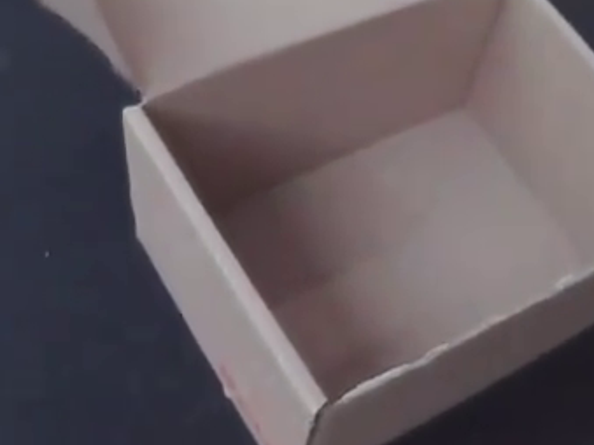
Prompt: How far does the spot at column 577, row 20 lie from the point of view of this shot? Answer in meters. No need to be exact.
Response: 0.50

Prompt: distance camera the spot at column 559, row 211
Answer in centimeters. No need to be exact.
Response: 42

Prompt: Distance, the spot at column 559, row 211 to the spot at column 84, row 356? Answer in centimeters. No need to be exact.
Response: 21

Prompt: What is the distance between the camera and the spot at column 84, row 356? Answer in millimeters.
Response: 370

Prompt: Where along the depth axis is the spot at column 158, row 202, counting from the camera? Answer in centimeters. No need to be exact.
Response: 33

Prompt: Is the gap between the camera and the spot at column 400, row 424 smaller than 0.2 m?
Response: no

